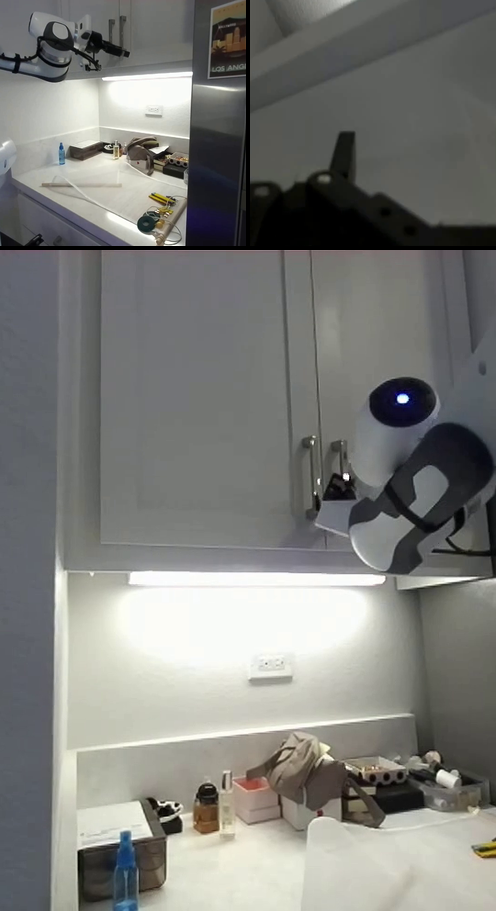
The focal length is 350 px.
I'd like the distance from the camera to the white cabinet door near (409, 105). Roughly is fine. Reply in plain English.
From the viewpoint of this photo, the white cabinet door near (409, 105) is 22 cm away.
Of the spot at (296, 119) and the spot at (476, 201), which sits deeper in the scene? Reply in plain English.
Between the spot at (296, 119) and the spot at (476, 201), the object deeper in the scene is the spot at (296, 119).
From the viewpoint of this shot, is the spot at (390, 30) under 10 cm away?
nope
